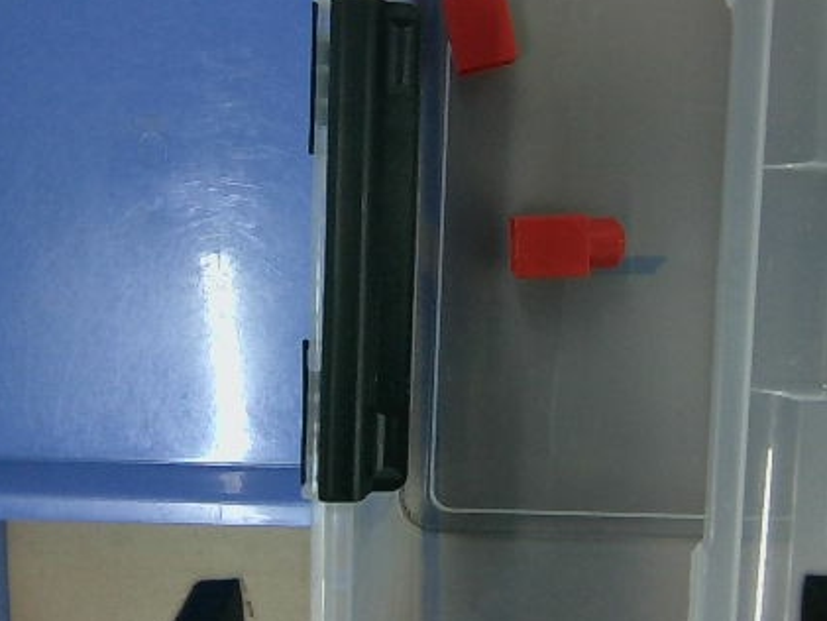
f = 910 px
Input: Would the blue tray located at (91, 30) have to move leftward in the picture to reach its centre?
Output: No
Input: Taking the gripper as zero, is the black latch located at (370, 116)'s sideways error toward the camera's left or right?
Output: Left
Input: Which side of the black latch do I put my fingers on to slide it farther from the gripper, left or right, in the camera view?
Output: Right
